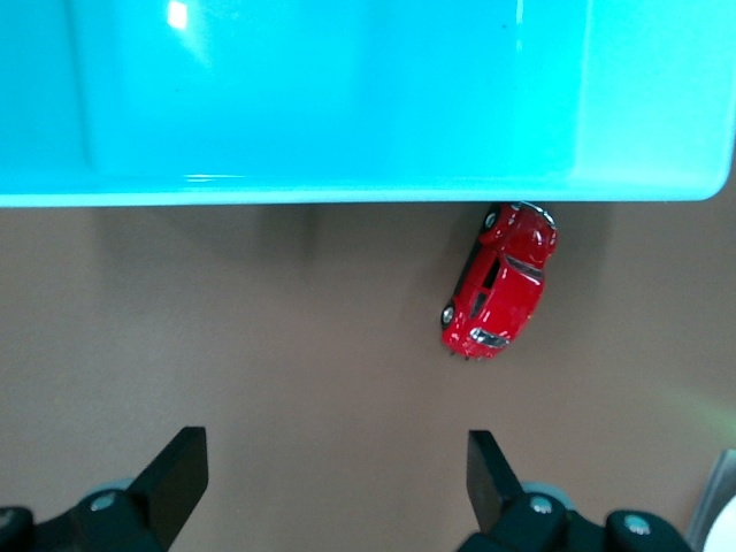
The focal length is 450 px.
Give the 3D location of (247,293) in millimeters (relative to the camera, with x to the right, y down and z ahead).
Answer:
(-67, 9, 242)

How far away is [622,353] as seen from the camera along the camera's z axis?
30.3 centimetres

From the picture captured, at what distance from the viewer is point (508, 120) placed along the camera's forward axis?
0.861 ft

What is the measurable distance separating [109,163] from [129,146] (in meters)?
0.01

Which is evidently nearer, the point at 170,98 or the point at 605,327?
the point at 170,98

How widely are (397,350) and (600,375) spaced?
0.484ft

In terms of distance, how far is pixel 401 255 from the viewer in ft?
0.84

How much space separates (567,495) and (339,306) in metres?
0.21

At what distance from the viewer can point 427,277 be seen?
0.862 ft

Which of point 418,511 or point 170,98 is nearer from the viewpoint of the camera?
point 170,98

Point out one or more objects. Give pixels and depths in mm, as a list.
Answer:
- box wall (346, 93): 243 mm
- toy (500, 297): 256 mm

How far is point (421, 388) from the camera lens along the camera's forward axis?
0.28 metres

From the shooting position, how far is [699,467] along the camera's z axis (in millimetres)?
335

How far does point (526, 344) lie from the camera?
0.29 metres

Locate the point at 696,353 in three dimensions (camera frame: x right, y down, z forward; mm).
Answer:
(233, 54, 315)

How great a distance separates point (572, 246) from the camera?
0.916 feet

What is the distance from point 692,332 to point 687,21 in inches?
8.30
